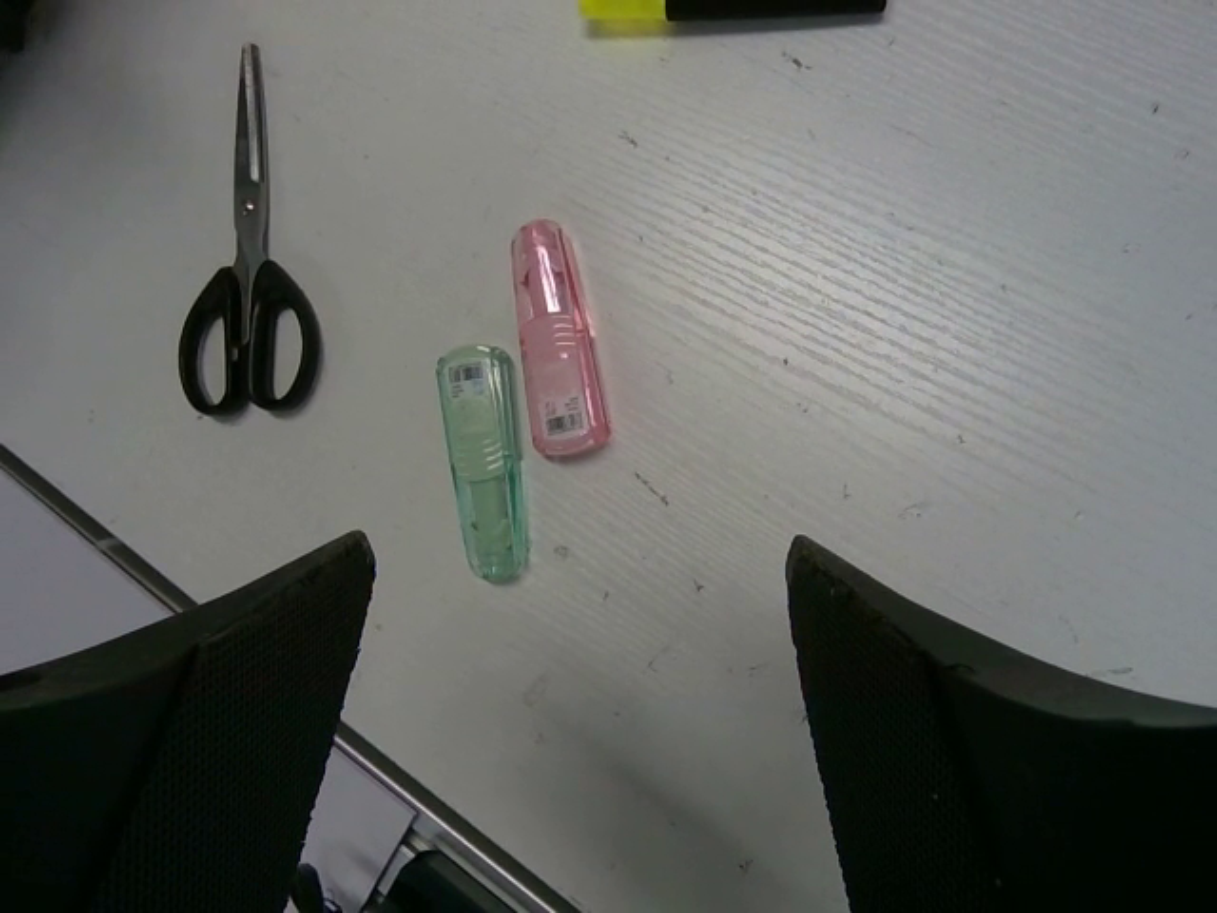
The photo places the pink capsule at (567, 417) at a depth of 26cm.
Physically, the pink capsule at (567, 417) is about 9cm in length.
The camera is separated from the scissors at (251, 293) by 30cm.
